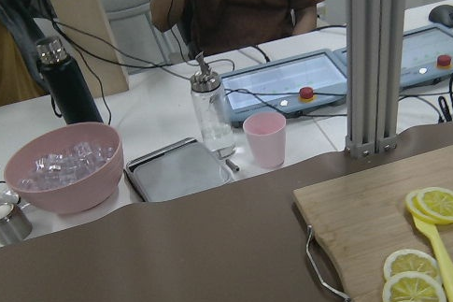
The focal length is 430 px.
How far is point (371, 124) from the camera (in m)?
0.578
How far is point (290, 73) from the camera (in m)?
1.001
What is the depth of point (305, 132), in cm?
86.3
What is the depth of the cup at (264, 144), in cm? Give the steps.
Actual size ≈ 10.1 cm
Edges: (264, 111), (264, 167)
Size in pixels = 167 - 111 = 56 px
Distance from the camera = focal length · actual size / size in pixels = 430 · 10.1 / 56 = 77.6 cm
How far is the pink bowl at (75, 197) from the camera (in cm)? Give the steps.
Actual size ≈ 18.1 cm
Edges: (12, 188), (122, 152)
Size in pixels = √((122 - 12)² + (188 - 152)²) = 116 px
Distance from the camera = focal length · actual size / size in pixels = 430 · 18.1 / 116 = 67.1 cm
